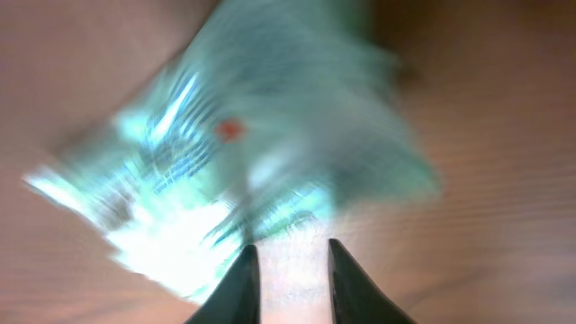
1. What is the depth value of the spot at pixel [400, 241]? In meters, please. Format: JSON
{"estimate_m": 0.142}
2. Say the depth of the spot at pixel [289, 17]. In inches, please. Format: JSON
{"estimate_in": 3.4}
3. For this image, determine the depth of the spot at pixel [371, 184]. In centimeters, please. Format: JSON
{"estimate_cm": 12.2}
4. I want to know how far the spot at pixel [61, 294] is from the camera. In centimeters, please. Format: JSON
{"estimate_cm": 16.7}
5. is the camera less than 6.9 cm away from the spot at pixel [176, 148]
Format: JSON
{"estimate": false}
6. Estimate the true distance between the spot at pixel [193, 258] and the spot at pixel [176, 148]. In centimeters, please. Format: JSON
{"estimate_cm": 6.7}
